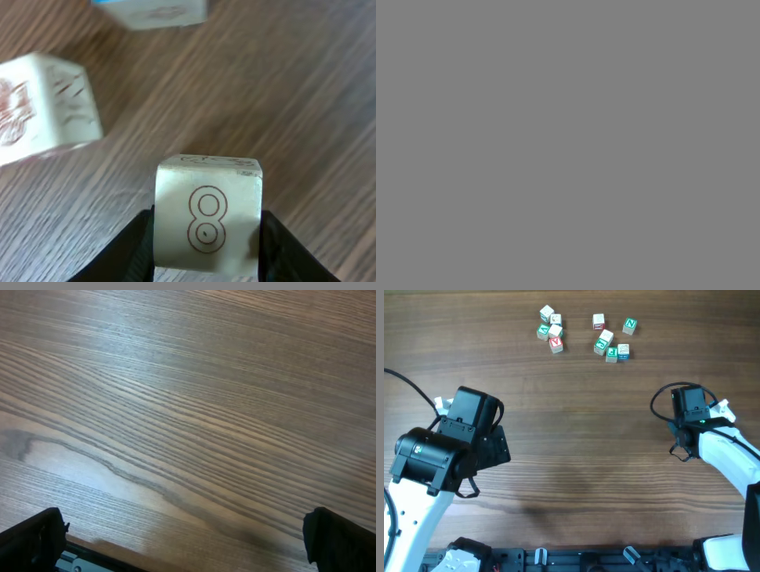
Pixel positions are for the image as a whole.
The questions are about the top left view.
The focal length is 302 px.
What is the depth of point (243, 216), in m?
0.084
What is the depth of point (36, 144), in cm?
9.0
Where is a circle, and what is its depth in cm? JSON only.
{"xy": [208, 235], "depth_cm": 8.4}
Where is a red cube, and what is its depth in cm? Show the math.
Location: (28, 110)
Edges: (14, 58), (40, 153)
Size in the image = √((40 - 14)² + (153 - 58)²) = 98 px
True size ≈ 3.0 cm
Distance from the camera = focal length × true size / size in the image = 302 × 3.0 / 98 = 9.2 cm
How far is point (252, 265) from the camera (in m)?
0.083
